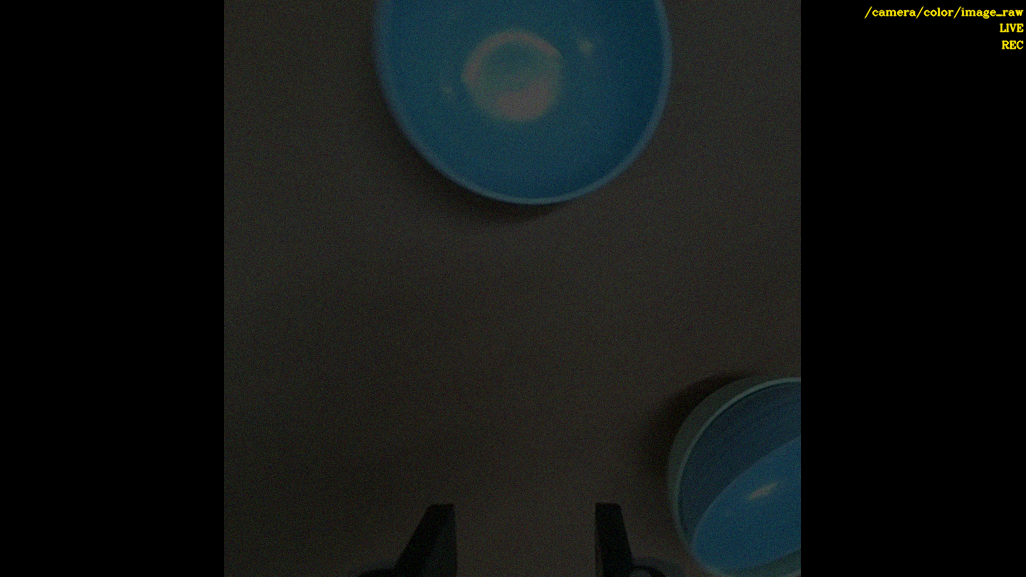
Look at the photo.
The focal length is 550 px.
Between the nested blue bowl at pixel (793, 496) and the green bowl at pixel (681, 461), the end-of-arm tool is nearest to the green bowl.
